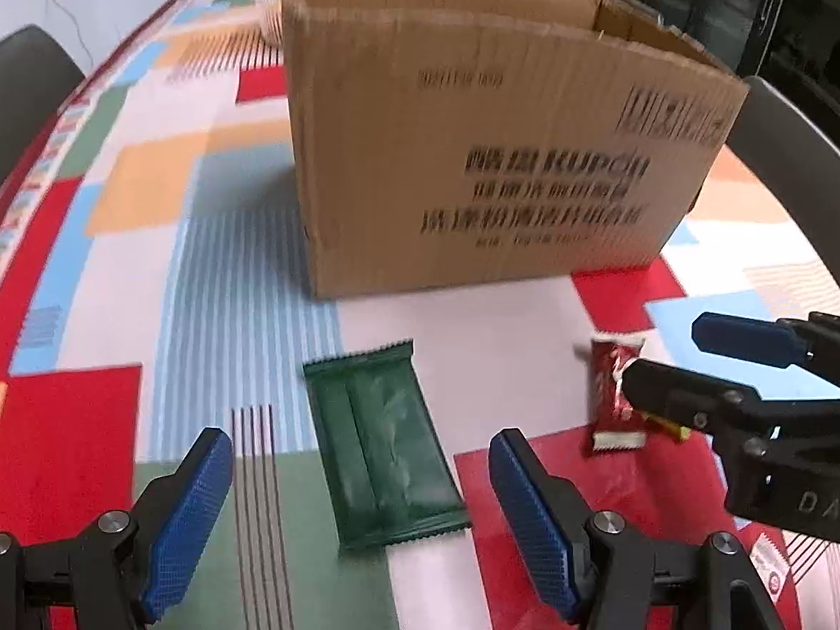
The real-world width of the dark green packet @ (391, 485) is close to 5.0 cm.
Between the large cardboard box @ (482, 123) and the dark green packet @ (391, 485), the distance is 15.0 cm.
